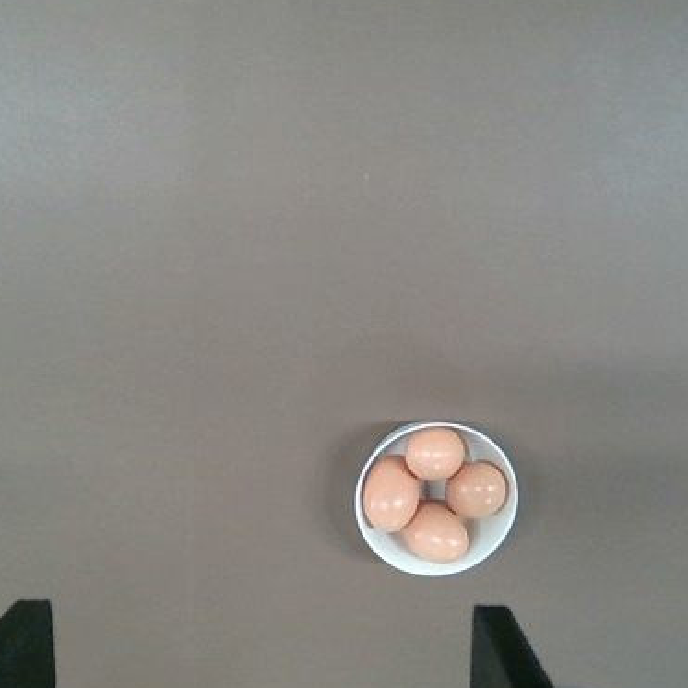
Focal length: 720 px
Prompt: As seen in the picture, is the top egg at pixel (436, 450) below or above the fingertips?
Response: above

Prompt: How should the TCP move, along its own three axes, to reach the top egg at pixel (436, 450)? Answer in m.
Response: right by 0.098; down by 0.043; forward by 0.336

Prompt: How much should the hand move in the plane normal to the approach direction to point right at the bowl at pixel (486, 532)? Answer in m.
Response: right by 0.143; down by 0.113

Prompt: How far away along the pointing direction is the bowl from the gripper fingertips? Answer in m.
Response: 0.364

